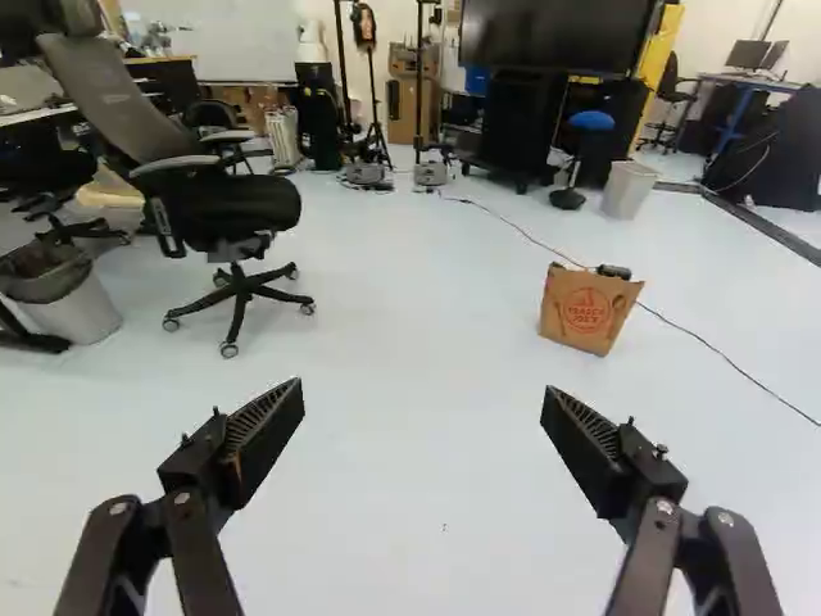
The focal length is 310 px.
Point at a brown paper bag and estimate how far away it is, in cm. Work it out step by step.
Location: (584, 312)
Edge pixels: (580, 349), (596, 274)
Span in the image = √((596 − 580)² + (349 − 274)²) = 77 px
Physical span ≈ 33.9 cm
Distance from the camera = focal length × physical span / span in the image = 310 × 33.9 / 77 = 136.5 cm
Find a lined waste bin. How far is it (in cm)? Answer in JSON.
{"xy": [77, 308], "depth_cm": 120.4}
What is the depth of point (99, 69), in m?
0.862
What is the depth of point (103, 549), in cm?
8.5
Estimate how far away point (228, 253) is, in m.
1.154
